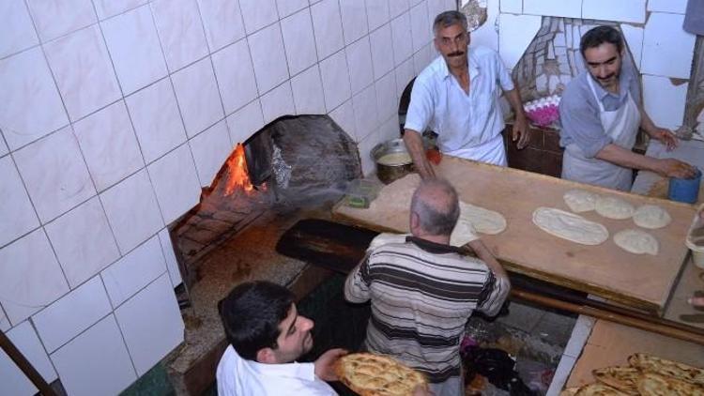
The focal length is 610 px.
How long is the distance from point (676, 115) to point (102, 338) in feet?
14.6

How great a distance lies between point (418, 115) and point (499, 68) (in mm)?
802

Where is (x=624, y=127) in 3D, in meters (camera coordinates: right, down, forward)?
(1.85, -0.48, 4.11)

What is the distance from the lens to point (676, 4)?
4.47 m

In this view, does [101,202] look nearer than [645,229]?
Yes

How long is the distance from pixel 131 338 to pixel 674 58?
4.30 m

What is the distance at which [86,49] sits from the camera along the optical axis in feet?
8.64

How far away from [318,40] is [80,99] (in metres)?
1.69

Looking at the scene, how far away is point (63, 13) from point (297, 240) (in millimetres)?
1987

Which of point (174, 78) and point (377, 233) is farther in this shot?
point (377, 233)

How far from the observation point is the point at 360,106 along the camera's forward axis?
4.45m

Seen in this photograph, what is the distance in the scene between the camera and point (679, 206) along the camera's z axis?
12.4ft

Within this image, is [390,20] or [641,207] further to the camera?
[390,20]

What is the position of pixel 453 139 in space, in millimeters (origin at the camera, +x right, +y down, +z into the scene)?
(752, -433, 4480)

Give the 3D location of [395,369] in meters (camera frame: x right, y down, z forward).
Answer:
(0.20, 0.80, 2.83)

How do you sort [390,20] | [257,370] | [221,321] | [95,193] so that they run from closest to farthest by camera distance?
[257,370] < [95,193] < [221,321] < [390,20]

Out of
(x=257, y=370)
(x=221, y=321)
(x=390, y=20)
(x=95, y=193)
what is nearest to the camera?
(x=257, y=370)

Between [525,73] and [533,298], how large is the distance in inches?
114

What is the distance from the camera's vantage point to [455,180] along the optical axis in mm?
4297

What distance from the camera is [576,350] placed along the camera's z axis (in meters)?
3.09

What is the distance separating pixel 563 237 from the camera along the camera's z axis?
361 centimetres

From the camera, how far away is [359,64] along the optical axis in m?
4.31

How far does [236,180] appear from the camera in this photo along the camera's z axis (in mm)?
4363
